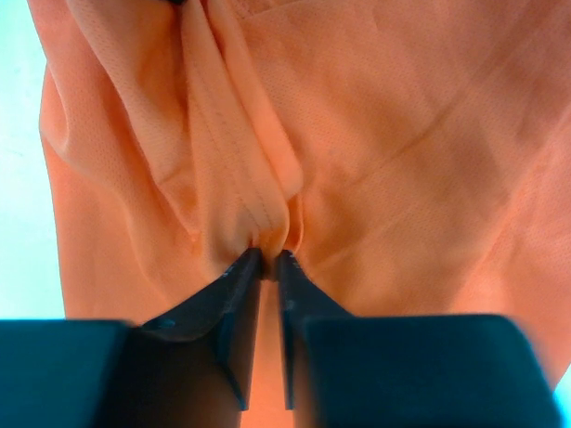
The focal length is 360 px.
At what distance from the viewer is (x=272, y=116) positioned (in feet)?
0.457

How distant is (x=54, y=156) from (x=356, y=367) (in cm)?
17.4

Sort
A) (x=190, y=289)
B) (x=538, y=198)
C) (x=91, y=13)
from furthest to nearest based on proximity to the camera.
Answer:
1. (x=190, y=289)
2. (x=538, y=198)
3. (x=91, y=13)

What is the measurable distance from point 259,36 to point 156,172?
0.066 m

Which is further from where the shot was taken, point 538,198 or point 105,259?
point 105,259

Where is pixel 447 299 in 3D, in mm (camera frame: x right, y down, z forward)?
(71, 37, 159)

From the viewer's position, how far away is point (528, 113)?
0.439ft

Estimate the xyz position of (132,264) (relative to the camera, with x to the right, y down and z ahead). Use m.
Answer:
(-0.075, 0.025, 0.175)

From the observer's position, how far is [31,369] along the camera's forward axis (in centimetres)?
3.1

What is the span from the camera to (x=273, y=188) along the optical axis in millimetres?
143

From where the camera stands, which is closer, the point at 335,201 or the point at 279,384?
the point at 335,201

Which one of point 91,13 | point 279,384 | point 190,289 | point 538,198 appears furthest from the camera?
point 279,384

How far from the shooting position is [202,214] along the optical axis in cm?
15.0

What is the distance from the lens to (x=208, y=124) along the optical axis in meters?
0.140

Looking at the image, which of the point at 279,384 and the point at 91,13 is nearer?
the point at 91,13

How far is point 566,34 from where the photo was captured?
0.406ft

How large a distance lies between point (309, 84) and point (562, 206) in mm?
112

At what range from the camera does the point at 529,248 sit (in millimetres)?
152

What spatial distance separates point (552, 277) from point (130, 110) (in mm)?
185

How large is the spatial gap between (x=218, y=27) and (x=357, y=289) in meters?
0.121

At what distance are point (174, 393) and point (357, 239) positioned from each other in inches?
4.63

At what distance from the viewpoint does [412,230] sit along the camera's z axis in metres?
0.151

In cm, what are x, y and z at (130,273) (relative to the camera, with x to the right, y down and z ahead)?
(-7.7, 2.9, 17.7)
